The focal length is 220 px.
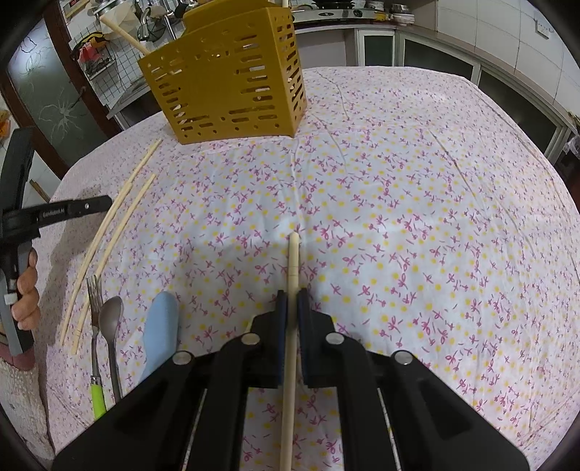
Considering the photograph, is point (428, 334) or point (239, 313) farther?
point (239, 313)

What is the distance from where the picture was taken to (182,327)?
0.12 m

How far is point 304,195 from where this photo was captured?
159 millimetres

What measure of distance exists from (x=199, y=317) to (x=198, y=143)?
7.92 inches

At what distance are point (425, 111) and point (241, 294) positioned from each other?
0.27m

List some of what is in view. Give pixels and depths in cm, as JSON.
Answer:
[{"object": "floral-cloth table", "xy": [399, 181], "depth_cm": 15.1}, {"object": "blue-handled utensil", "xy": [160, 326], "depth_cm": 12.0}]

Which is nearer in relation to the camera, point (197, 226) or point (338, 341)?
point (338, 341)

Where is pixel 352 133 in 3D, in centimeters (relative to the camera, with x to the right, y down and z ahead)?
(5.8, -9.8, 18.8)

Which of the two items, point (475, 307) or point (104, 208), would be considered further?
point (104, 208)

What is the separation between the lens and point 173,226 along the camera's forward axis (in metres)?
0.17

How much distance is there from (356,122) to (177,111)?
7.64 inches

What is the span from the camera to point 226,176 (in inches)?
7.36

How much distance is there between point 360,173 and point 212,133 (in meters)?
0.17

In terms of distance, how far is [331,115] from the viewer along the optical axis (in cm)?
20.9

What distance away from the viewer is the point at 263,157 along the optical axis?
0.627ft

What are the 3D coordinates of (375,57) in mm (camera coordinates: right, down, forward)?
(477, -1021, 881)

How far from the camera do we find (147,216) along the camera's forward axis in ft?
0.60

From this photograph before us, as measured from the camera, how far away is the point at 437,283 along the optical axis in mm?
110
